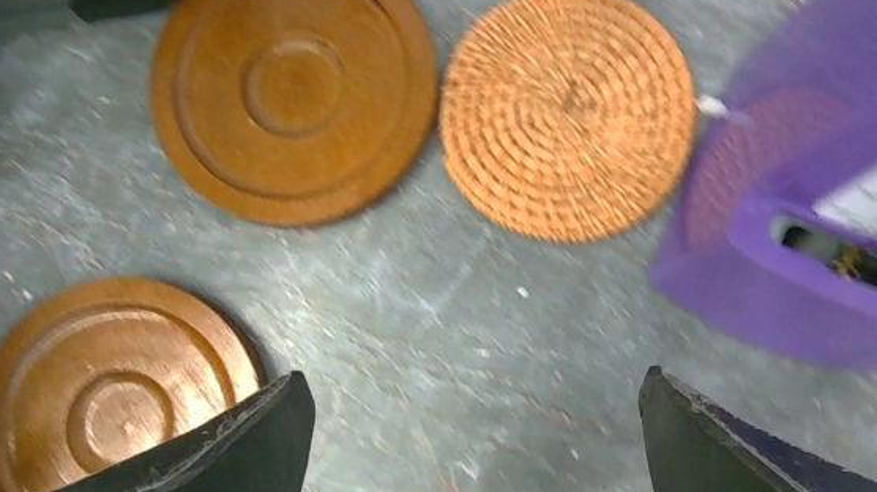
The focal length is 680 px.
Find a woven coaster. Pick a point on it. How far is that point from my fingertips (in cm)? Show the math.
Where the fingertips would meet: at (475, 388), depth ≈ 15.0 cm
Woven coaster: at (565, 108), depth ≈ 25.6 cm
Forward = object depth - fingertip depth = 25.6 - 15.0 = 10.6 cm
Right of the fingertips ≈ 3.3 cm
Down from the fingertips ≈ -9.3 cm
Straight-line distance = √(forward² + right² + down²) = √(10.6² + 3.3² + (-9.3)²) = 14.5 cm
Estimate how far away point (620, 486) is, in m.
0.252
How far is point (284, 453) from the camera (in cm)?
12.9
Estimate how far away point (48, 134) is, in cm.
26.7
